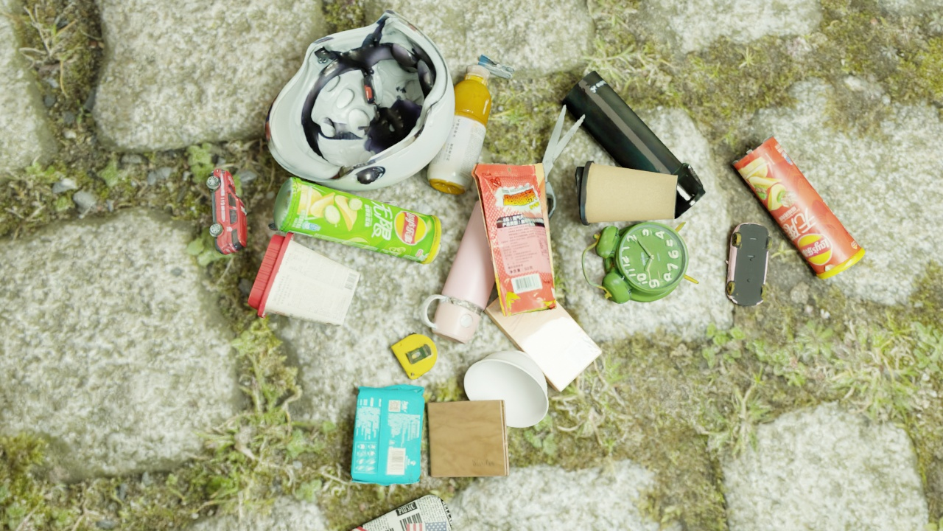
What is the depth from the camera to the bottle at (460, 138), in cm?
98.4
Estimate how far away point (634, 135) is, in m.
0.970
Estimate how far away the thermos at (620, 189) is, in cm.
95.2
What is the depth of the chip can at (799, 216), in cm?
99.2
